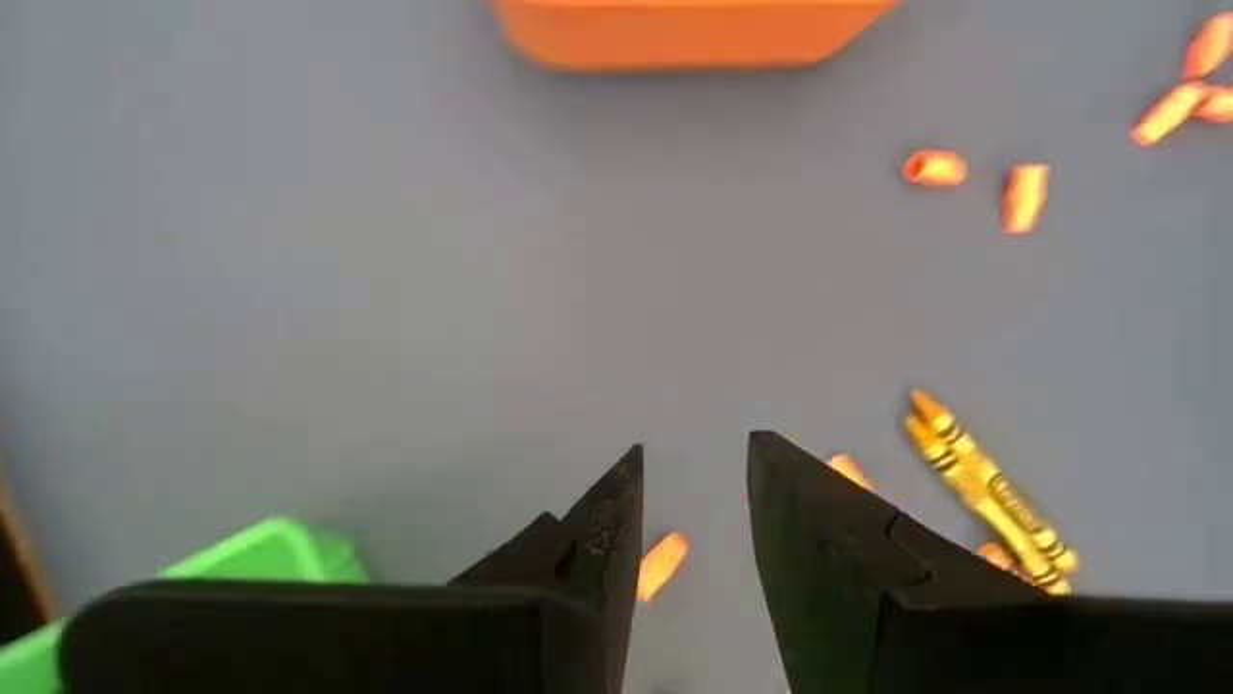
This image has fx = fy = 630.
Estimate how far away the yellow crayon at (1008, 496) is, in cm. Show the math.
Real size ≈ 9.6 cm
Endpoints: (913, 390), (1075, 571)
Size in the image = √((1075 - 913)² + (571 - 390)²) = 243 px
Distance from the camera = focal length × real size / size in the image = 630 × 9.6 / 243 = 24.9 cm
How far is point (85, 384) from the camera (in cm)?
21.6
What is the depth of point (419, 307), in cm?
22.7
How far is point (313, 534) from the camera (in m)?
0.218
